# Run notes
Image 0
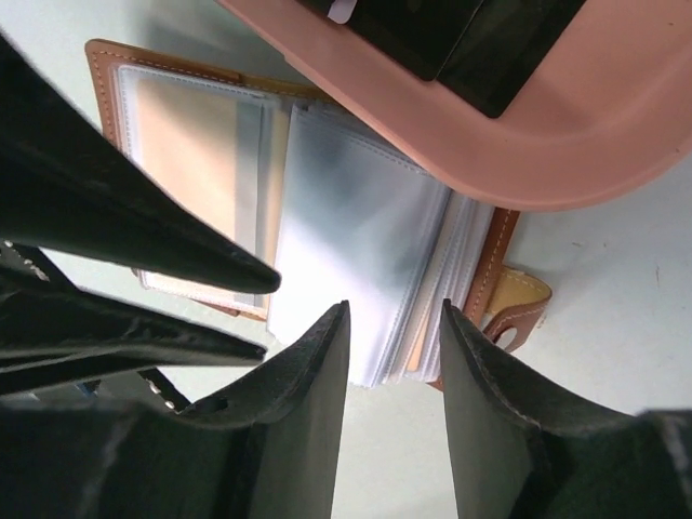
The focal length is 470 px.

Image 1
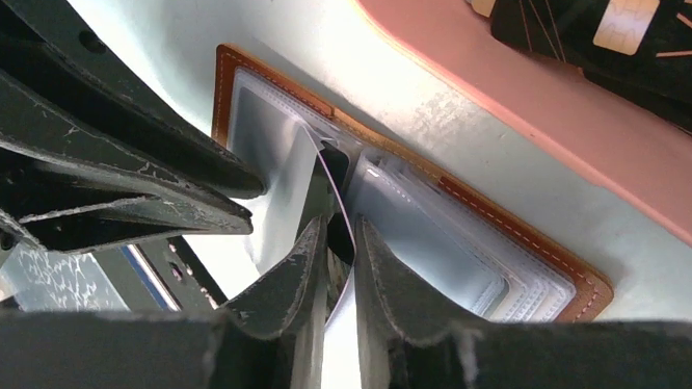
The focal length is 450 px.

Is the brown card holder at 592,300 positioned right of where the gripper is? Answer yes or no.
yes
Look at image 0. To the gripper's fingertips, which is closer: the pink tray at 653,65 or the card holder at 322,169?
the card holder
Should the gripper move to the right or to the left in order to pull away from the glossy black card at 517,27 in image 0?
left
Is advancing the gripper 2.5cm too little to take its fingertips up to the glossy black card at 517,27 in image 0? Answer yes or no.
yes
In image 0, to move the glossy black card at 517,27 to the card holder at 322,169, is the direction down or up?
down
